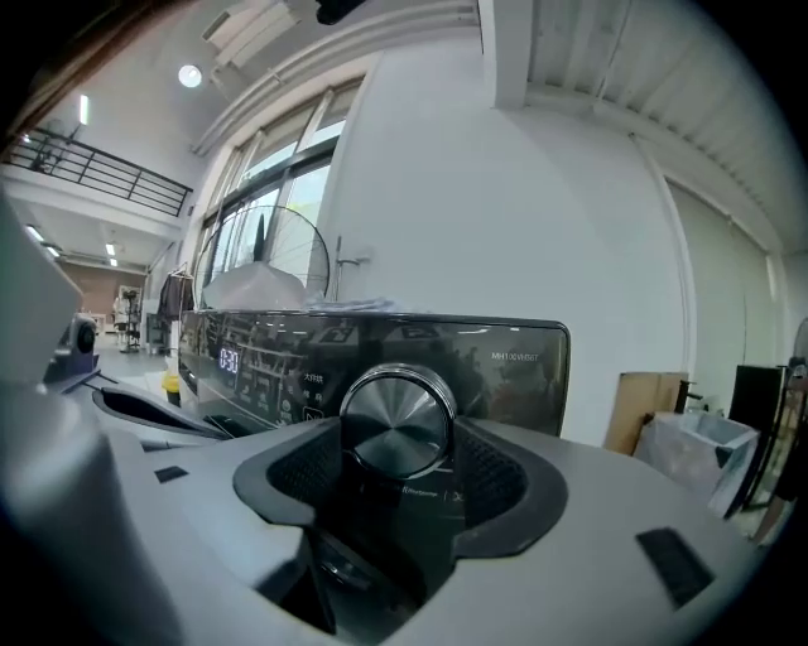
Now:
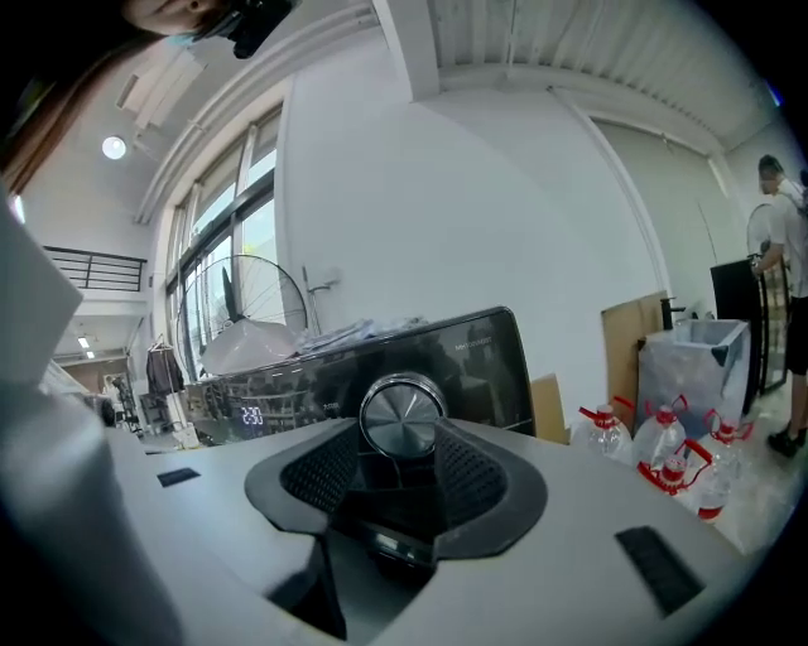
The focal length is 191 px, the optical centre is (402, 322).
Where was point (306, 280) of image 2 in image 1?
[338, 250]
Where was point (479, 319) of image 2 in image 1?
[528, 328]
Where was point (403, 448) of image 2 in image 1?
[383, 460]
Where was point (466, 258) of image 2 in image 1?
[504, 275]
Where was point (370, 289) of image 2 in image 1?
[398, 277]
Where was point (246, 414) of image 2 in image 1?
[224, 357]
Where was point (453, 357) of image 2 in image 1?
[484, 365]
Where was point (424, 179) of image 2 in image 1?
[485, 185]
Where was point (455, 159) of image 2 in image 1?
[520, 175]
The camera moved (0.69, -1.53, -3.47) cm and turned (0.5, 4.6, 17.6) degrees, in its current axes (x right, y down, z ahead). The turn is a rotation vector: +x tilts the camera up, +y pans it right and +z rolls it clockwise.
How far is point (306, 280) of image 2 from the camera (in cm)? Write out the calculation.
Same point in image 1: (338, 250)
Lens distortion: small
Without the rotation = (338, 250) rotated by (-0.5, -4.6, -17.6) degrees = (301, 275)
Parallax in x = 301 - 306 = -5 px, too small to triangulate
Depth ~ 94.2 cm
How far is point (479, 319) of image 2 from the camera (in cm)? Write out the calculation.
Same point in image 1: (528, 328)
Lens distortion: too large to triangulate
Depth ~ 13.8 cm
